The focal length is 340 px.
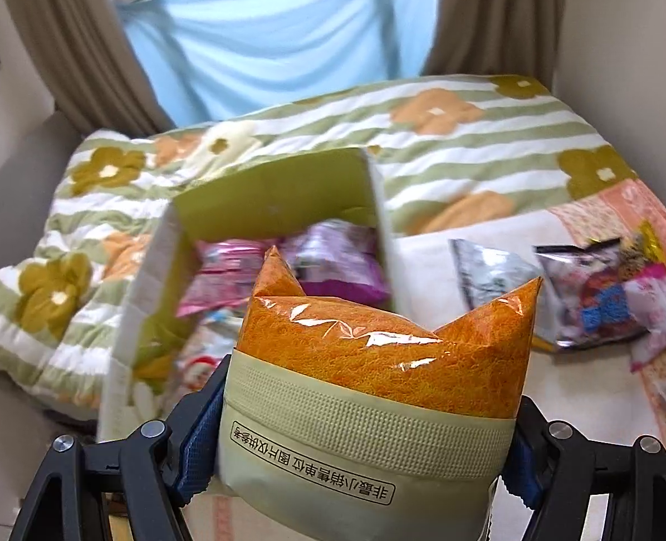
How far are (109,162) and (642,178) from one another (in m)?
1.835

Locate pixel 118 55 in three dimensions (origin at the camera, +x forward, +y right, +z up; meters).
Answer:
(1.002, -0.906, 0.881)

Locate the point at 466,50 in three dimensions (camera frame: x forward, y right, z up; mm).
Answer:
(1108, 527, 898)

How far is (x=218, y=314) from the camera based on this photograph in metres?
0.315

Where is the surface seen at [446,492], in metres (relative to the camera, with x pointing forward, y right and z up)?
(0.063, 0.025, -0.051)

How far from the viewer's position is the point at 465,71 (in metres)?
1.187

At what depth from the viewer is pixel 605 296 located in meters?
0.248

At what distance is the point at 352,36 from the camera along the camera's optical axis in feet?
3.993

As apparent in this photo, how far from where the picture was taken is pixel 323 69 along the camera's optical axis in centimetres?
132.7

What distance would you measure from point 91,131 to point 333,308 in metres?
1.674

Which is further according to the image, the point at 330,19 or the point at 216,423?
the point at 330,19

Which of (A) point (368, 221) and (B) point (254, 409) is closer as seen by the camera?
(B) point (254, 409)

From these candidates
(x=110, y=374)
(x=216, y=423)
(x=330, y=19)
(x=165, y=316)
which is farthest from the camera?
(x=330, y=19)

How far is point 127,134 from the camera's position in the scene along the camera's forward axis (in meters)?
1.267

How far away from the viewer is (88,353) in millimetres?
643

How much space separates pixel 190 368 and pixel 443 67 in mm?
1399

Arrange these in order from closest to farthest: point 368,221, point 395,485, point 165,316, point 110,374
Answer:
point 395,485 → point 110,374 → point 165,316 → point 368,221

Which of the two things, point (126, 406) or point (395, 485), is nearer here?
point (395, 485)

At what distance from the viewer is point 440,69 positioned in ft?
3.888

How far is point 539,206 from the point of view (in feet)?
2.113

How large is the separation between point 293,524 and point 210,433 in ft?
0.111

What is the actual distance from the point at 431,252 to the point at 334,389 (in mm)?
359

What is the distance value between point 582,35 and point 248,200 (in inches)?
51.45
